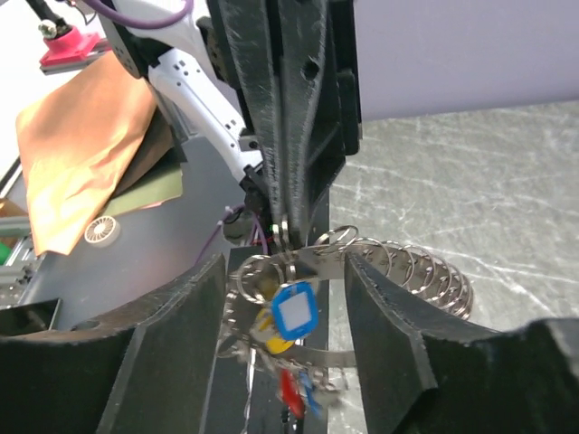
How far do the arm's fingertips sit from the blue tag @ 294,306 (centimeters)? 2.4
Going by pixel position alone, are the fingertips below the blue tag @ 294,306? no
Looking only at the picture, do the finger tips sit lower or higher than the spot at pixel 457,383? higher
